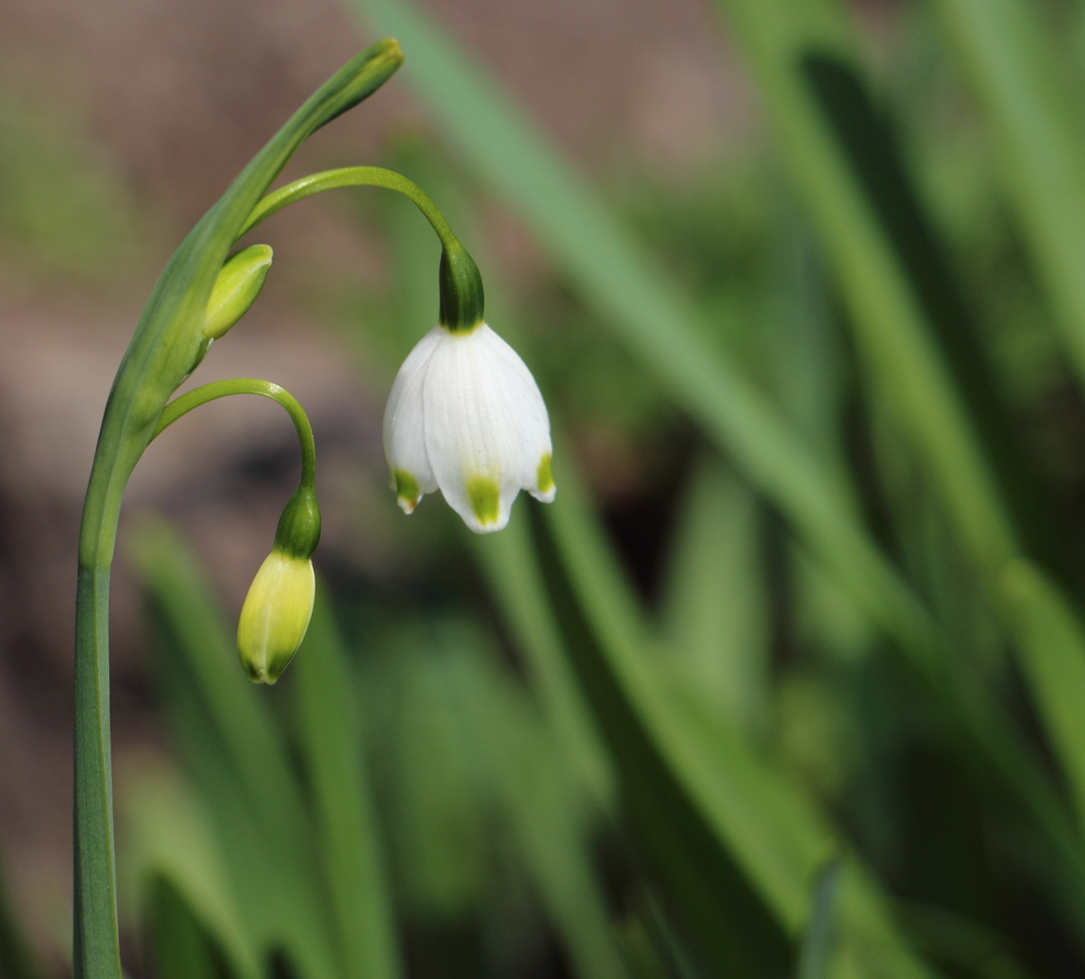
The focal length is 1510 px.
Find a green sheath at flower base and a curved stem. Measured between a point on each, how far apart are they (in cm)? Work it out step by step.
Green sheath at flower base: pixel (460, 290), depth ≈ 13.2 cm
Curved stem: pixel (351, 181), depth ≈ 12.1 cm
Difference across the image ≈ 1.1 cm
Depth difference = 13.2 - 12.1 = 1.1 cm
Straight-line distance = sqrt(difference across the image^2 + depth difference^2) = sqrt(1.1^2 + 1.1^2) = 1.6 cm
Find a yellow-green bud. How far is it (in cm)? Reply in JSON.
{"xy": [276, 616], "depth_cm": 13.3}
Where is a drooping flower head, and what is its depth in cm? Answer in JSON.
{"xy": [466, 427], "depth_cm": 13.6}
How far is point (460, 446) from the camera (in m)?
0.136
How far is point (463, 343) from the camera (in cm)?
13.6
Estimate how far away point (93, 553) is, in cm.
12.3
